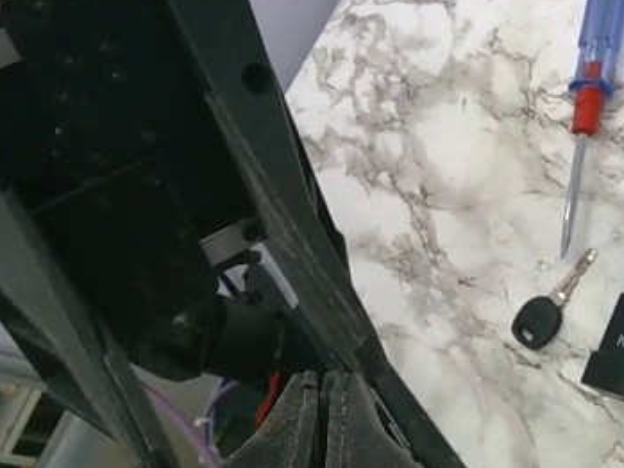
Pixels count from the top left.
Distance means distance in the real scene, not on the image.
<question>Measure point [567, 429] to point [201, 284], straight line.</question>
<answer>8.7 inches</answer>
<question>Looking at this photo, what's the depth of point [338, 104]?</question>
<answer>25.0 inches</answer>
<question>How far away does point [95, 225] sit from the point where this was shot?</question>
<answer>7.6 inches</answer>
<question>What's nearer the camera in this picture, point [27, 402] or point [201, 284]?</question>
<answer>point [201, 284]</answer>
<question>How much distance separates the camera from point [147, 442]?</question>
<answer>5.9 inches</answer>
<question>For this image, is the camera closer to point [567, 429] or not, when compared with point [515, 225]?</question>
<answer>yes</answer>
